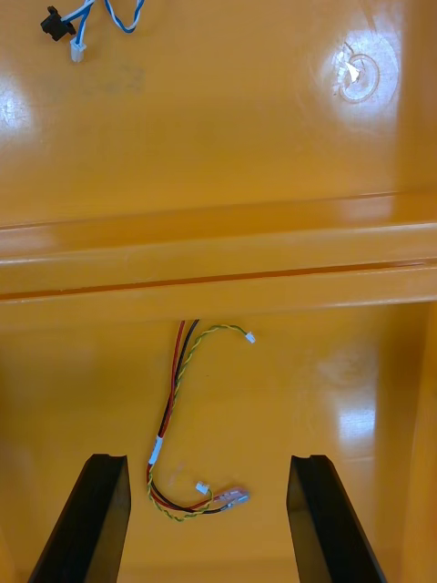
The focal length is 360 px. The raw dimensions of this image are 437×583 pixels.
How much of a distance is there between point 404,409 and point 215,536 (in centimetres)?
17.0

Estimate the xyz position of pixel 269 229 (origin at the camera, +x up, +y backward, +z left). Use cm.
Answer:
(2.4, -14.2, -2.3)

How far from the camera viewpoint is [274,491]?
25.9 centimetres

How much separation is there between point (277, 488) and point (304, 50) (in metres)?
0.273

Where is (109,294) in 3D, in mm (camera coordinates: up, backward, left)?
(-1, -144, 40)

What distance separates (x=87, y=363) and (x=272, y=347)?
11.5 centimetres

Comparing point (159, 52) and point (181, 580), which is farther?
point (181, 580)

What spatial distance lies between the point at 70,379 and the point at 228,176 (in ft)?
0.516

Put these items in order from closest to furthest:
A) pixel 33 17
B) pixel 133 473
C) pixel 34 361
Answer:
pixel 33 17, pixel 34 361, pixel 133 473

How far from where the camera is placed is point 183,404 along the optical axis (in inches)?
9.21

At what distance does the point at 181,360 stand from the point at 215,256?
10.4cm

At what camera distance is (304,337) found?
0.719 ft

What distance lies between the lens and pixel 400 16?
0.166m

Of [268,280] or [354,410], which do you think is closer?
[268,280]

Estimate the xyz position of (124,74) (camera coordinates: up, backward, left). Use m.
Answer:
(0.105, -0.173, 0.042)

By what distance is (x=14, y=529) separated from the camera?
0.886ft

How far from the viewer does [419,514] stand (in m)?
0.263

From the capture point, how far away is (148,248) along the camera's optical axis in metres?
0.136

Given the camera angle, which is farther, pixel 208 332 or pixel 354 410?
pixel 354 410

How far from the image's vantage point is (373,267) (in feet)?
0.467

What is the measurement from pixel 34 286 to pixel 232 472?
0.191 m

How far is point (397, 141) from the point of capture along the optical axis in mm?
184

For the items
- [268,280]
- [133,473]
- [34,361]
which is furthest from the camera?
[133,473]
